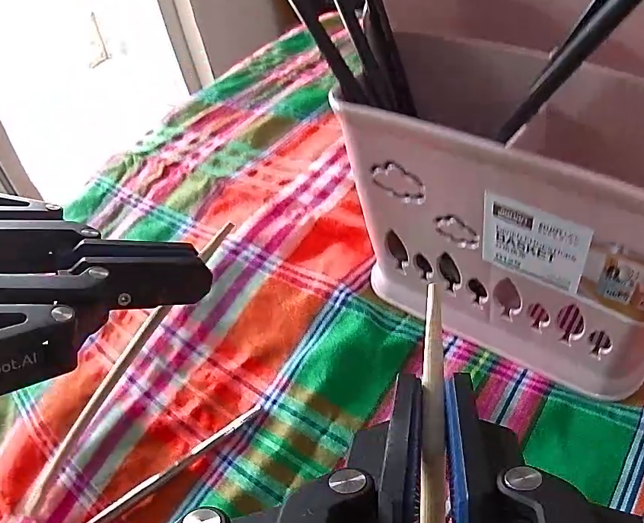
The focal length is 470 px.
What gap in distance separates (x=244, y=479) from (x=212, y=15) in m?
1.36

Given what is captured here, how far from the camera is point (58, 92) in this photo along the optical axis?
10.536 feet

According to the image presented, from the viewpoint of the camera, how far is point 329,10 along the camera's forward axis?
1374 millimetres

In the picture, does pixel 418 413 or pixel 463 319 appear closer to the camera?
pixel 418 413

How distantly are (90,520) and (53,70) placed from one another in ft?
13.13

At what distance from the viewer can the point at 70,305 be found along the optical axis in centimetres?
13.1

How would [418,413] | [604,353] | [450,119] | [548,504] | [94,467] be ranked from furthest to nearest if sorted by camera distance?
[94,467] > [450,119] > [604,353] > [418,413] > [548,504]

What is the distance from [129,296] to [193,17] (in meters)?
1.30

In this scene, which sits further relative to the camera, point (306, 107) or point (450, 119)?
point (306, 107)

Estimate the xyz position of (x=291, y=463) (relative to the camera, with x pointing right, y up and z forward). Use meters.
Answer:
(-0.016, -0.087, 0.191)

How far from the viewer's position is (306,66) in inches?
18.46

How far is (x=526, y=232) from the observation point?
14.6 cm

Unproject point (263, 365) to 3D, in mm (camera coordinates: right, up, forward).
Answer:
(-31, -51, 230)

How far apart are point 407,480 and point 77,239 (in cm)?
15.3

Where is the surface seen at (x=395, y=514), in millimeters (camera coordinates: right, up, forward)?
(11, -44, 73)

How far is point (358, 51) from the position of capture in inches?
7.11

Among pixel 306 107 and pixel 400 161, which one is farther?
pixel 306 107

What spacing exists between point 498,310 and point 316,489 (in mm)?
137

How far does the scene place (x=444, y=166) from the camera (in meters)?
0.15

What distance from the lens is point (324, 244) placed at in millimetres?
274

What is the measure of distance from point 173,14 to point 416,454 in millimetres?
1440

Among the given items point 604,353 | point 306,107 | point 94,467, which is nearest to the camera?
point 604,353

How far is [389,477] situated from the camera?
8.0 cm
